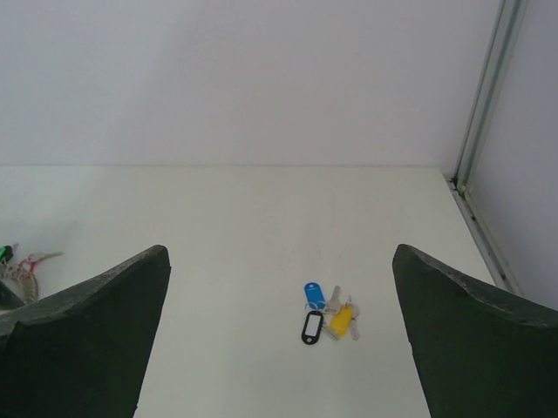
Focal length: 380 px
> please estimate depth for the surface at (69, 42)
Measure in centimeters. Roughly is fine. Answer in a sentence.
Looking through the camera, the surface at (69, 42) is about 68 cm away.
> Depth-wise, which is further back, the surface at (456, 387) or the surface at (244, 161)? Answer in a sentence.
Of the two, the surface at (456, 387) and the surface at (244, 161), the farther is the surface at (244, 161).
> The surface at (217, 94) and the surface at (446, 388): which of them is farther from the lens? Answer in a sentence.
Of the surface at (217, 94) and the surface at (446, 388), the one with the larger depth is the surface at (217, 94).
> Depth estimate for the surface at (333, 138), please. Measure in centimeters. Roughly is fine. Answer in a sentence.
The surface at (333, 138) sits 75 cm from the camera.
